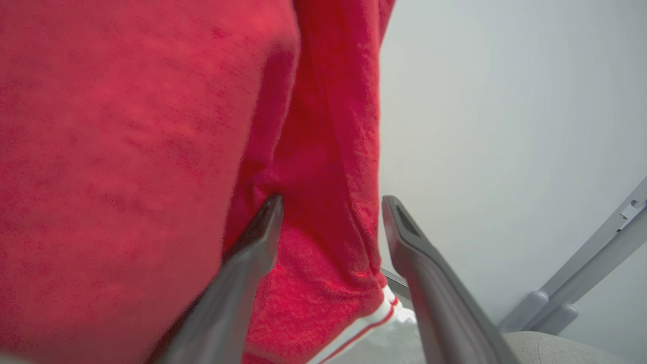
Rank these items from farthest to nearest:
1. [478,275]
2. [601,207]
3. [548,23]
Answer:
1. [478,275]
2. [601,207]
3. [548,23]

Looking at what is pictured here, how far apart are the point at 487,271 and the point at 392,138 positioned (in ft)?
1.289

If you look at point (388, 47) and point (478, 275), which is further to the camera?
point (478, 275)

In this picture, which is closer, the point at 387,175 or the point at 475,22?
the point at 475,22

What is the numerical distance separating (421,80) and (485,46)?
121mm

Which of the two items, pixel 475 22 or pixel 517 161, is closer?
pixel 475 22

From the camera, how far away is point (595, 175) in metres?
0.438

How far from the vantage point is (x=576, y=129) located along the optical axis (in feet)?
1.407

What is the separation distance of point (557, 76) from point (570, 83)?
2.5cm

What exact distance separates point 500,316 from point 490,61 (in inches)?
23.65

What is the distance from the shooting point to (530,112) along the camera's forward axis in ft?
1.472

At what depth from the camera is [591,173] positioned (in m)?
0.440

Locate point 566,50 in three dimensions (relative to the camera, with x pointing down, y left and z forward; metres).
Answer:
(-0.221, -0.413, 0.397)

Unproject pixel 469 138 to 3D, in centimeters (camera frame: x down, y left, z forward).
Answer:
(-8.8, -30.2, 50.7)

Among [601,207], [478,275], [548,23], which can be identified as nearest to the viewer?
[548,23]

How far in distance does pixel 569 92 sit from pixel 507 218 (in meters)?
0.264

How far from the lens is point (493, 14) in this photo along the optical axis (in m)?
0.421

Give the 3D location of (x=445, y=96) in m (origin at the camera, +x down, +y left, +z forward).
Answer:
(-0.170, -0.248, 0.497)

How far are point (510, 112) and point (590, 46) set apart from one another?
150 mm

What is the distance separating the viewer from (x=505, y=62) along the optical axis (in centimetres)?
43.9

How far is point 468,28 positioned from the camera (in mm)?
443

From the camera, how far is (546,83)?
0.424 meters

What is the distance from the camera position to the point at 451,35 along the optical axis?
457 mm
